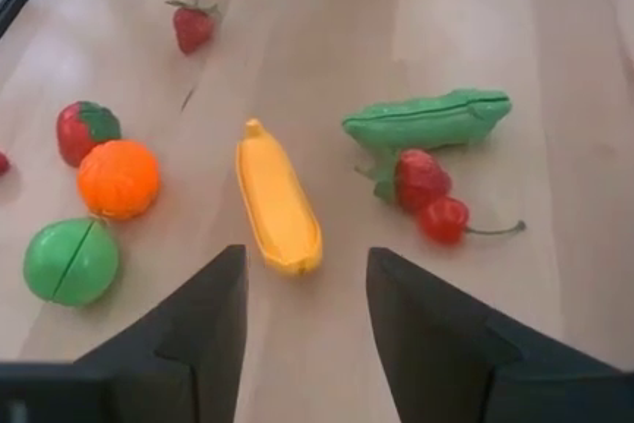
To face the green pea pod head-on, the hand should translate 0.08 m to the right and 0.00 m up.
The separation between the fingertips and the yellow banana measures 0.15 m.
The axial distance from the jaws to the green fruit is 0.13 m.
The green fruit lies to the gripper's left.
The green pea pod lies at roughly 0.27 m from the camera.
